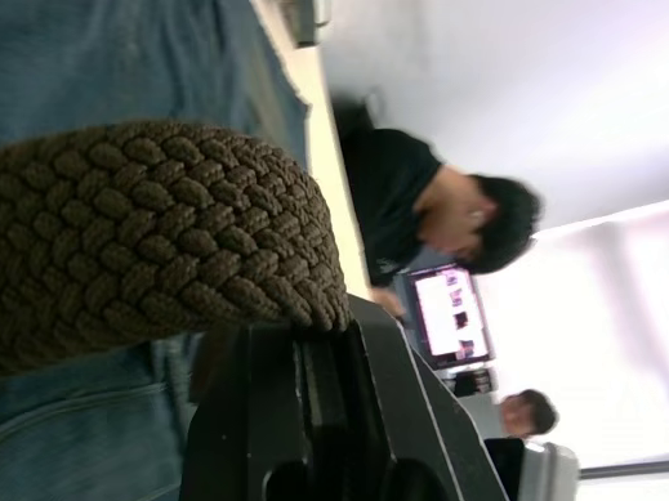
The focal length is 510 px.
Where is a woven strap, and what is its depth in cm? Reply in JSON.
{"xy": [49, 250], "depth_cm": 6.6}
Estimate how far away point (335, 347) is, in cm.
7.4
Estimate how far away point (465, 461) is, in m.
0.06
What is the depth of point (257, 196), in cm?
6.8
